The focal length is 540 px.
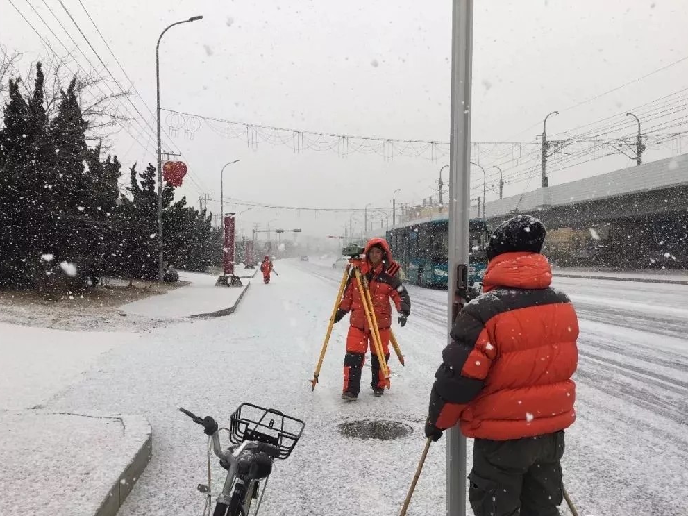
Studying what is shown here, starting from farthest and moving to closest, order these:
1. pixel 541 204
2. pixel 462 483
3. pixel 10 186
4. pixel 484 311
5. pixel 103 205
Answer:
pixel 541 204, pixel 103 205, pixel 10 186, pixel 462 483, pixel 484 311

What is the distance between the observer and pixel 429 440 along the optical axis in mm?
2700

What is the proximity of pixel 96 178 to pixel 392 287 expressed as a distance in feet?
50.3

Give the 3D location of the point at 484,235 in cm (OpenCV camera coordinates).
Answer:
(628, -102, 2403)

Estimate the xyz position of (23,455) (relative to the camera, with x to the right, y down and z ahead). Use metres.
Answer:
(-2.29, 1.41, 3.92)

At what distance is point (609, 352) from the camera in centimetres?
880

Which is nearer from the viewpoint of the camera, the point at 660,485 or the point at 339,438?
the point at 660,485

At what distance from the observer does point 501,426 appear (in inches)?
89.5

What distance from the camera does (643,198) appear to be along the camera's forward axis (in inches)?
1361

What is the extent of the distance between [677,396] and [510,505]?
4917 mm

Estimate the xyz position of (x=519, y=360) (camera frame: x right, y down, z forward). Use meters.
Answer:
(0.73, 0.43, 2.24)

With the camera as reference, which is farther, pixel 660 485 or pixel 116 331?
pixel 116 331

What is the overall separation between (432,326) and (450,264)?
9.68m

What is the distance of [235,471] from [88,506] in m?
1.44

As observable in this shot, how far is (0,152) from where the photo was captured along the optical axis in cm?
1668

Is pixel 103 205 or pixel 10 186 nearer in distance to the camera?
pixel 10 186

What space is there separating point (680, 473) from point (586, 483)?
2.52ft

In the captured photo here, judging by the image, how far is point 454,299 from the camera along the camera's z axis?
287 cm

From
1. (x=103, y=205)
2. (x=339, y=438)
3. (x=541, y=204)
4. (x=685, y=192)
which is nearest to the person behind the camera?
(x=339, y=438)

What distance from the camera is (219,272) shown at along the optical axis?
1945 inches

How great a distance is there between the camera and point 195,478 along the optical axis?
3995 mm

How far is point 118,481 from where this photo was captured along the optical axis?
11.3 ft

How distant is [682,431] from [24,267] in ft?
57.7
